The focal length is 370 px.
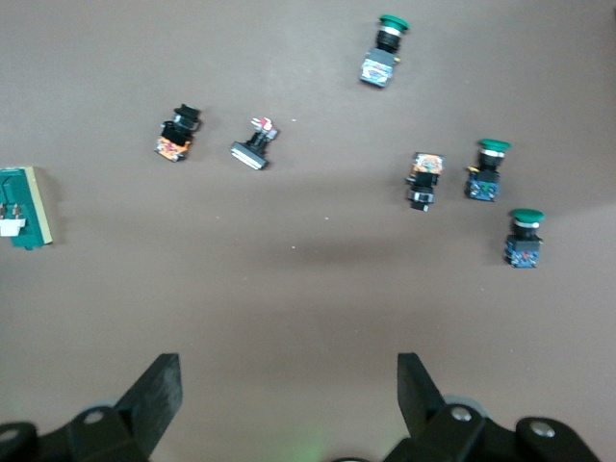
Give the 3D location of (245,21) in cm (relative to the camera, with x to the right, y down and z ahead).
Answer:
(-8.4, -27.5, 48.3)

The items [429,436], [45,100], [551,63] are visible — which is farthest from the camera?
[45,100]

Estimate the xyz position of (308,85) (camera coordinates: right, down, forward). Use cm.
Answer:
(-0.3, -19.7, 49.8)

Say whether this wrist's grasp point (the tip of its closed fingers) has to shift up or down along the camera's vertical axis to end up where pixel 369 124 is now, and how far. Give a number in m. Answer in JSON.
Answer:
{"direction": "up", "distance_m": 0.206}

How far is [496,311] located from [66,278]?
694 millimetres

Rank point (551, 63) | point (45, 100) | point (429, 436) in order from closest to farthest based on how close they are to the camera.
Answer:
point (429, 436)
point (551, 63)
point (45, 100)

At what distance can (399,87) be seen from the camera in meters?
0.489

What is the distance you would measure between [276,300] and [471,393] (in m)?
0.358

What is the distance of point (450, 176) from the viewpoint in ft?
1.694

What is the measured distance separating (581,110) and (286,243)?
43.5 centimetres

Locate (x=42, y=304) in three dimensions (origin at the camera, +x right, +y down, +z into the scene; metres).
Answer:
(-0.460, 0.124, 0.634)

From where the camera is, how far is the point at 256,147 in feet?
1.651

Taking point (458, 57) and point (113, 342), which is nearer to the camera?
point (458, 57)

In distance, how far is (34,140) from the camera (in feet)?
1.807

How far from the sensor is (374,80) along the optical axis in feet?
1.530

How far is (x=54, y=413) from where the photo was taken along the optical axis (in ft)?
2.304

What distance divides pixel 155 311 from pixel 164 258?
99mm

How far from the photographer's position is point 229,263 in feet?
1.909

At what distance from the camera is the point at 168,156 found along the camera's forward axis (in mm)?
515

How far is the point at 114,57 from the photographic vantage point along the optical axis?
1.667 feet

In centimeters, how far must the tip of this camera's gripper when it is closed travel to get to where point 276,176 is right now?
40.0

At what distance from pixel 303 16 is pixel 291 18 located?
1.6cm

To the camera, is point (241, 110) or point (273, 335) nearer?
point (241, 110)

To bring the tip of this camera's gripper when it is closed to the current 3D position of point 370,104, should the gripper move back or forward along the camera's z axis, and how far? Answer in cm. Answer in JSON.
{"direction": "forward", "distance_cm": 33.5}

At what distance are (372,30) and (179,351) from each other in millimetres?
578

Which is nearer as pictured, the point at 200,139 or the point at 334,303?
the point at 200,139

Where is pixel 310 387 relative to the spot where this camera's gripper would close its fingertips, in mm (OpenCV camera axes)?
(11, 206, 473)
